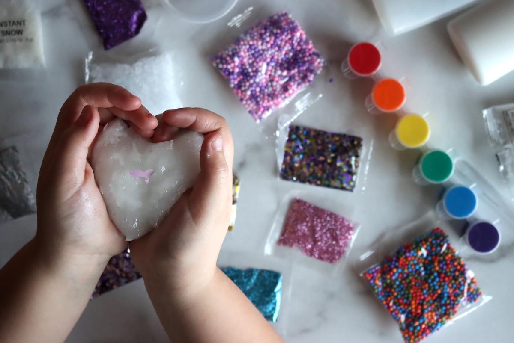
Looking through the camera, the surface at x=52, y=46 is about 15 inches away.
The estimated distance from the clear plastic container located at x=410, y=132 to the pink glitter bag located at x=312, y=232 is 4 inches.
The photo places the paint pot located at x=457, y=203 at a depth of 15 inches.
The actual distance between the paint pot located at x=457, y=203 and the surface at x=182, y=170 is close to 8 inches.
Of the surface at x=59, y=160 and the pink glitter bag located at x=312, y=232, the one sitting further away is the pink glitter bag located at x=312, y=232.
